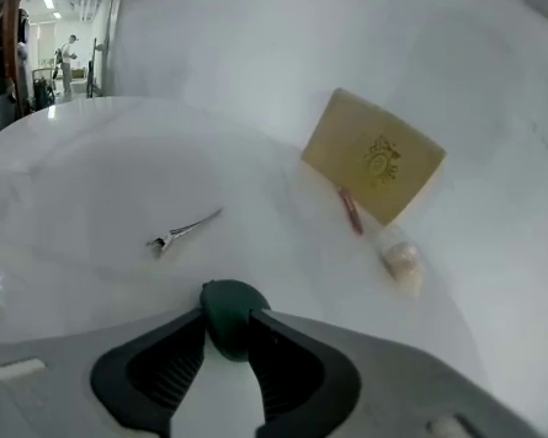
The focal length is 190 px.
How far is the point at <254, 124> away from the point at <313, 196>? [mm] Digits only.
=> 338
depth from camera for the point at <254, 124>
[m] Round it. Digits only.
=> 0.51
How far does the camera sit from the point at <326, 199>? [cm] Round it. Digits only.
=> 32
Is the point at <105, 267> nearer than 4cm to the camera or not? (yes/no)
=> no
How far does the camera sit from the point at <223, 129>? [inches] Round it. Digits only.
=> 15
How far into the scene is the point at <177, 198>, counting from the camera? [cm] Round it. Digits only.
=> 17
